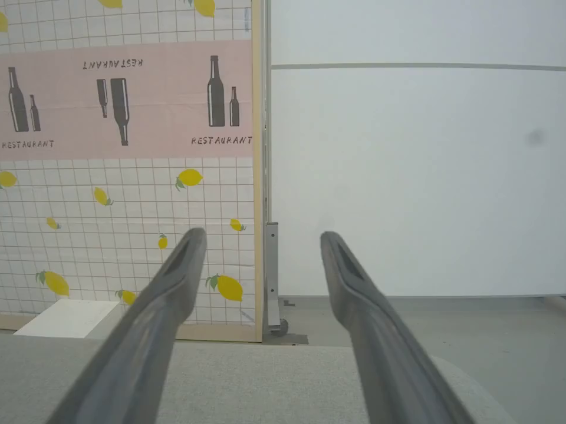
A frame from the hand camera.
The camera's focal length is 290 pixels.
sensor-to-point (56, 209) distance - 83.1 cm.
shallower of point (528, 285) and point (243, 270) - Point (243, 270).
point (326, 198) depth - 103.1 cm.
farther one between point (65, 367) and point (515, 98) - Point (515, 98).
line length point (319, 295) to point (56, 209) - 94.5 cm.
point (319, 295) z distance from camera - 112.1 cm.
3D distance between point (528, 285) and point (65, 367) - 142.4 cm.
